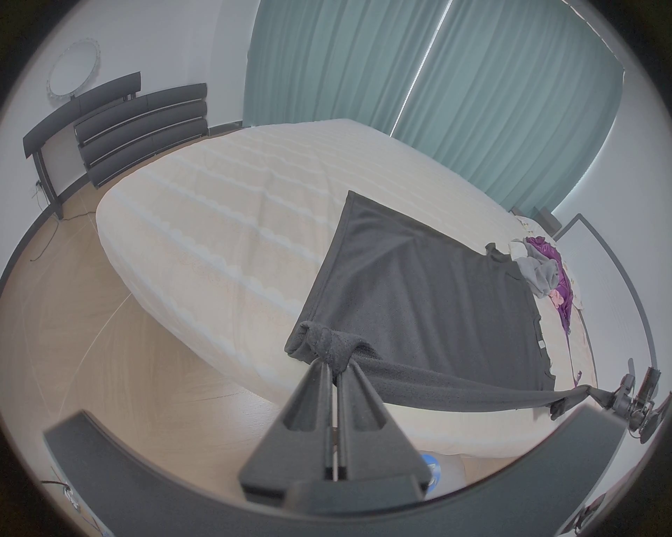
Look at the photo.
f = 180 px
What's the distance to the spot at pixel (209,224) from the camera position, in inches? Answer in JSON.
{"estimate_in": 8.8}

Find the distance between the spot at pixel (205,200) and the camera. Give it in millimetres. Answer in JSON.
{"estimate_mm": 248}

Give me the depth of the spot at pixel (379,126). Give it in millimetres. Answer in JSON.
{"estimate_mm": 1257}

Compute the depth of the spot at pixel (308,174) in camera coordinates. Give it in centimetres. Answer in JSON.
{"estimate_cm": 37.4}

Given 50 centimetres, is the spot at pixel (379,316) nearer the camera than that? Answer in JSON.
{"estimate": true}

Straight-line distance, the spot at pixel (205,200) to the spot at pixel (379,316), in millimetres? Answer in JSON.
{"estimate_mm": 319}

